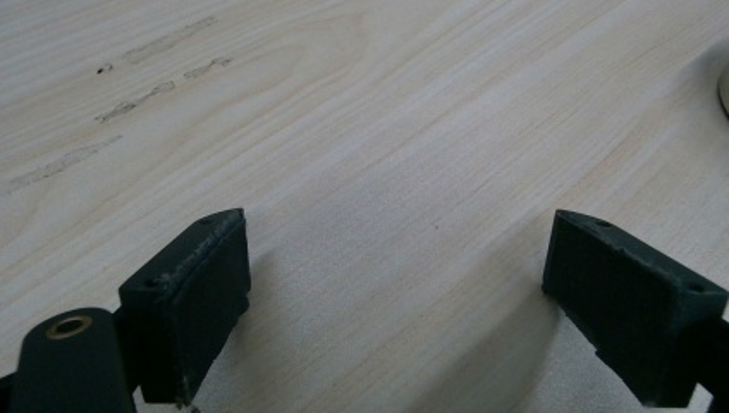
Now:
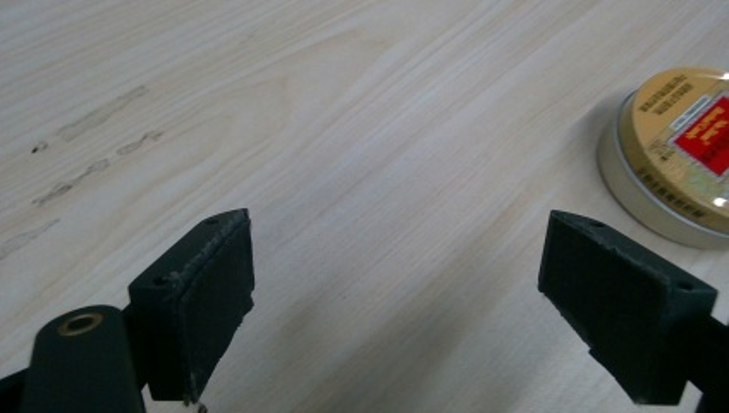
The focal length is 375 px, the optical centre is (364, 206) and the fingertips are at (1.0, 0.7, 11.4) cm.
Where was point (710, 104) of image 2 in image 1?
out of view
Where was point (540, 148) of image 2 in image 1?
[649, 88]
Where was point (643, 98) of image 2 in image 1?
out of view
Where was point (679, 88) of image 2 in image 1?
out of view
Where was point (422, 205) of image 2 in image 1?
[518, 138]
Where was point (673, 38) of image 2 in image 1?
out of view
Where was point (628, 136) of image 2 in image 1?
out of view
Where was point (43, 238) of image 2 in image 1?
[105, 152]
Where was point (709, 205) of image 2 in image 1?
out of view
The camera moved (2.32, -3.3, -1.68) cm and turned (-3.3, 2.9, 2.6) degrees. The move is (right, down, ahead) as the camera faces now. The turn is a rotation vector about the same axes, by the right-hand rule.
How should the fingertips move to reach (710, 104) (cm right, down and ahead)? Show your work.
Same point in image 1: out of view, so can't triangulate
Depth by eye ≈ 14.3 cm
Right of the camera ≈ 13.3 cm
Down from the camera ≈ -4.0 cm
Offset = (right, down, depth) - fingertips = (13.3, -4.0, 14.3) - (1.0, 0.7, 11.4) = (12.3, -4.7, 2.9) cm
Between the fingers? no
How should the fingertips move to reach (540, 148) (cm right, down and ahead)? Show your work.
Same point in image 1: (649, 88)
Lens distortion: small
Corrected for the turn = (649, 88) rotated by (3.3, -2.9, -2.6) degrees = (620, 56)
Parallax in y = 56 - 148 = -92 px
Pixels from centre = 56 - 206 = -150 px
Depth = (focal length · move down - pixels from centre · move ahead) / parallax = (375 · (-3.3) - (-150) · (-1.68)) / (-92) = (-1237.5 - 252) / (-92) = -1489.5 / (-92) = 16.2 cm
Right of the camera = (x - centre x) · depth / focal length = (540 - 364) · 16.2 / 375 = 7.6 cm
Down from the camera = (y - centre y) · depth / focal length = (148 - 206) · 16.2 / 375 = -2.5 cm
Offset = (right, down, depth) - fingertips = (7.6, -2.5, 16.2) - (1.0, 0.7, 11.4) = (6.6, -3.2, 4.8) cm
Between the fingers? no
